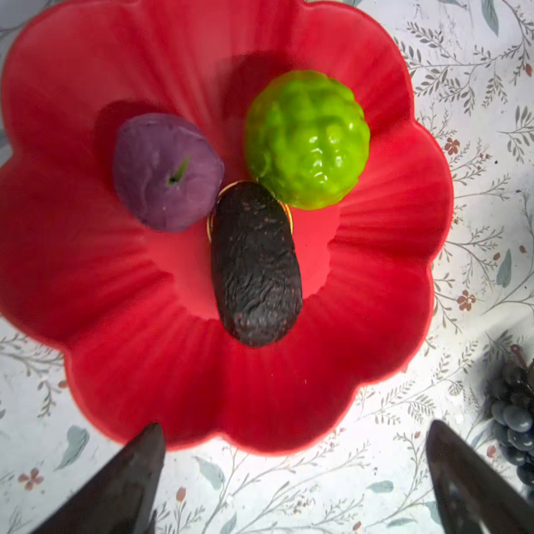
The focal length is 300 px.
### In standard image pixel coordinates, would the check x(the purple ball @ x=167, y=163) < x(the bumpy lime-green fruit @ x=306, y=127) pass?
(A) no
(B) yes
(B)

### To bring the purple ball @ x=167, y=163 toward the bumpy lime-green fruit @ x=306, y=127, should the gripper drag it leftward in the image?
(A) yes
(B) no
(B)

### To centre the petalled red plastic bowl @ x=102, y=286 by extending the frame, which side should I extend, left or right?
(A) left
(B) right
(A)

